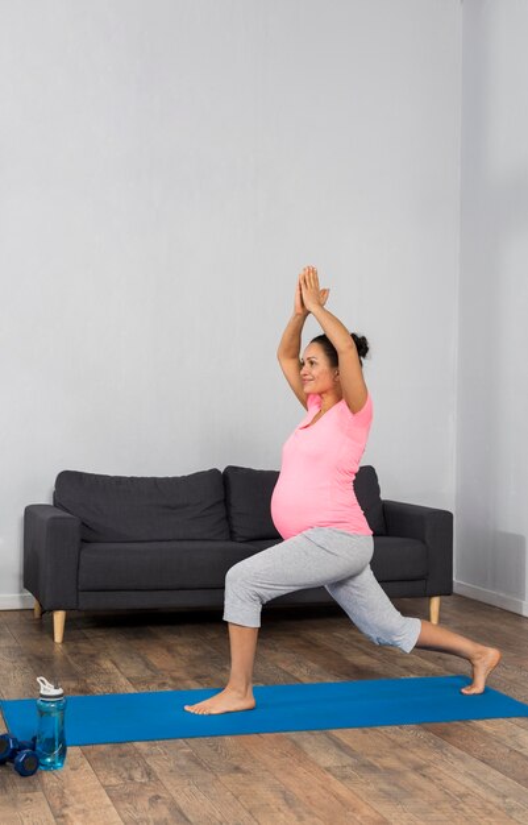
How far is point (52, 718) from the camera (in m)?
3.041
